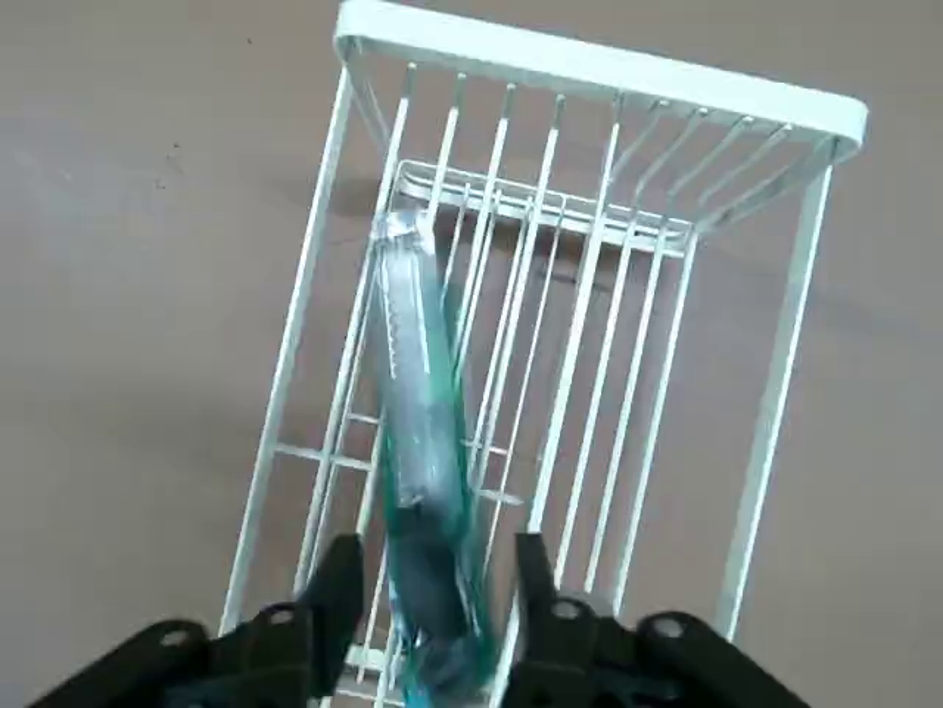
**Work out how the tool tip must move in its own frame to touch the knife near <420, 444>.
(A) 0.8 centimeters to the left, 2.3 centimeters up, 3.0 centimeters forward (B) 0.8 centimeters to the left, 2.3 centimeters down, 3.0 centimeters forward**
A

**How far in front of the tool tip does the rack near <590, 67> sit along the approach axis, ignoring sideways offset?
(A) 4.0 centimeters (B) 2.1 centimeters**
A

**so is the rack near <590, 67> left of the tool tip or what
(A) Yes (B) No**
B

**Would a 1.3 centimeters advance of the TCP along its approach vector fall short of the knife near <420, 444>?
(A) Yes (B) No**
A

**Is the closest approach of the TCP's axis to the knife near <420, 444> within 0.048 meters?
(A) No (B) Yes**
B

